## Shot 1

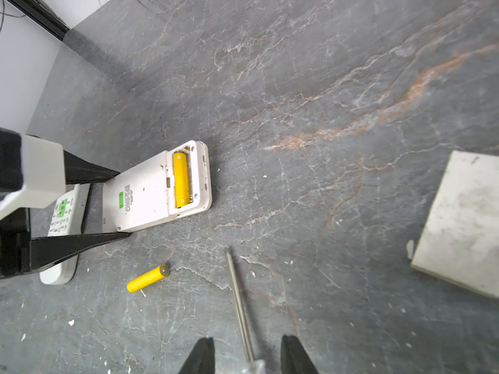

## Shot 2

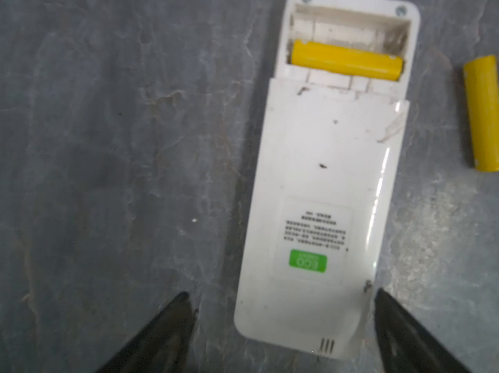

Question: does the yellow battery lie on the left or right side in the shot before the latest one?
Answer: left

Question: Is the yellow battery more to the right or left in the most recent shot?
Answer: right

